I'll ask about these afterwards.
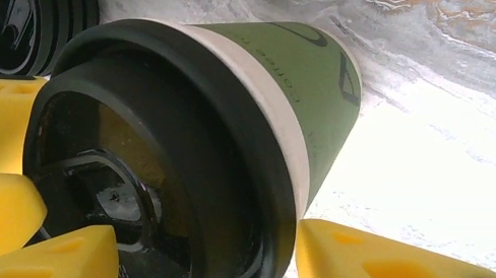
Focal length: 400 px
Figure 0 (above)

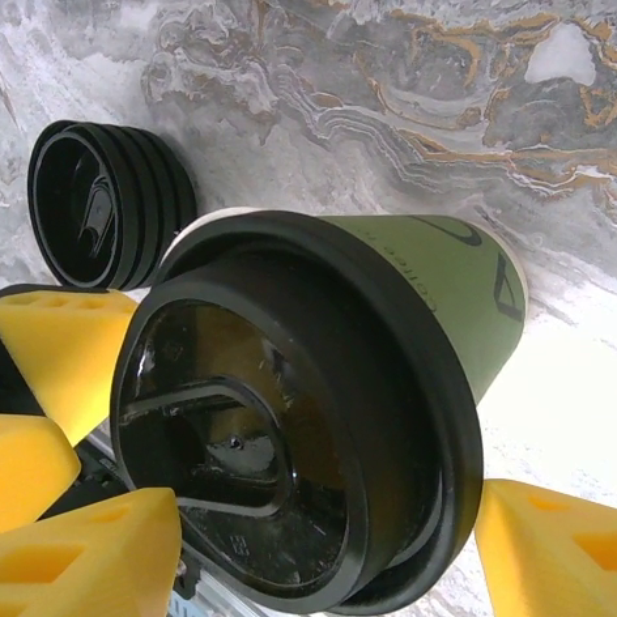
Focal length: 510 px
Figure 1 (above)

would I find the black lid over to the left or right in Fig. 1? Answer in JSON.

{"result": "left"}

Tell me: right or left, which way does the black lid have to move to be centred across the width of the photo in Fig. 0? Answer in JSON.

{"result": "right"}

